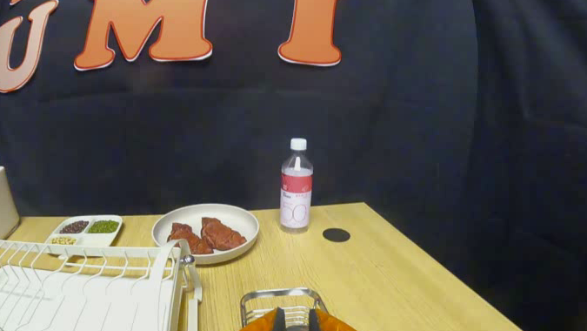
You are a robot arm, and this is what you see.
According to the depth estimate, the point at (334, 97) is 0.666 meters from the camera.
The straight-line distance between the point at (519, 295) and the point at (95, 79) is 1.230 meters.
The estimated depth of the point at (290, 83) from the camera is 0.635 meters.
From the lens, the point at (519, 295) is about 0.497 meters away.
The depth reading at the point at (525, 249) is 0.512 meters.
